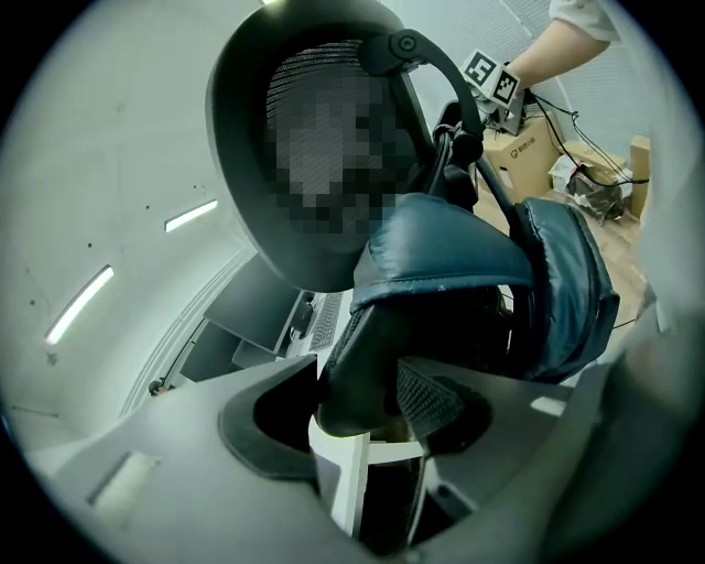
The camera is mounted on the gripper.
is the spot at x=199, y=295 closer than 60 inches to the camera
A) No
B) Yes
A) No
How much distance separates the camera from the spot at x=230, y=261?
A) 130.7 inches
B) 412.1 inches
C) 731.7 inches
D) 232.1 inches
A) 130.7 inches
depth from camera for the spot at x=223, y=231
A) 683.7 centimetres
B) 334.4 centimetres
B) 334.4 centimetres
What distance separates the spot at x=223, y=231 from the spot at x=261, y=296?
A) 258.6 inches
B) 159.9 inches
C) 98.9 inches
B) 159.9 inches
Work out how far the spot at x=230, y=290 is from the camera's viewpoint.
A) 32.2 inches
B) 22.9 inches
B) 22.9 inches
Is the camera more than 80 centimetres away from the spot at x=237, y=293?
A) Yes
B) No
B) No
